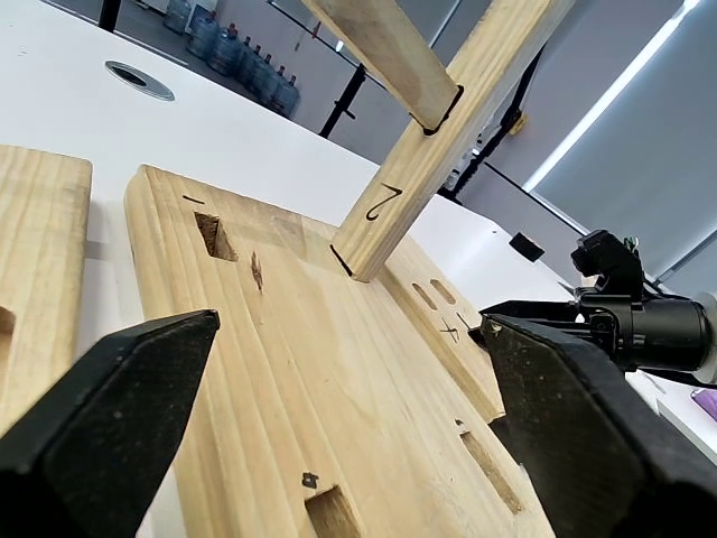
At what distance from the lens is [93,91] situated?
10.02 inches

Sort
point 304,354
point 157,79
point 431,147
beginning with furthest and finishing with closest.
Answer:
1. point 157,79
2. point 431,147
3. point 304,354

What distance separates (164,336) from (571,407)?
0.079 m

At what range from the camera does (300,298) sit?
16.5cm

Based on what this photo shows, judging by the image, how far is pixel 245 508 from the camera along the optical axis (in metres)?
0.087

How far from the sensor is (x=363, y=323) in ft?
0.595

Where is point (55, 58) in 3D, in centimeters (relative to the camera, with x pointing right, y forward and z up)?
(-23.2, 25.5, 18.0)

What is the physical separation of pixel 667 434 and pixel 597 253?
0.225 meters

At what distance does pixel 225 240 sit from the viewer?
0.167 metres

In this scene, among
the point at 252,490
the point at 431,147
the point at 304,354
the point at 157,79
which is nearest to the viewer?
the point at 252,490

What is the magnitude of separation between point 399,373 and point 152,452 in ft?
0.385

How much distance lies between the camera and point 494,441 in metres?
0.168

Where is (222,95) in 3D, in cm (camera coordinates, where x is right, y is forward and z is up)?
(-17.6, 44.2, 25.7)

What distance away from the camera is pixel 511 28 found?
0.584 feet

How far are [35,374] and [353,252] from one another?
6.30 inches

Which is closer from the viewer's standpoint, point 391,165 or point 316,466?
point 316,466

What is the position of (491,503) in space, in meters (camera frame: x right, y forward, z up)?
(0.053, 0.136, -0.084)

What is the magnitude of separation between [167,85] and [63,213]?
311mm

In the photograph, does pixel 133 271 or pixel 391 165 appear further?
pixel 391 165

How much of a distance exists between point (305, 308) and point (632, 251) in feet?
0.744

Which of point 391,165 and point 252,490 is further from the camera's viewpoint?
point 391,165

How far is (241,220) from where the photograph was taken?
184 millimetres

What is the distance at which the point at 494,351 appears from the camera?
92 mm
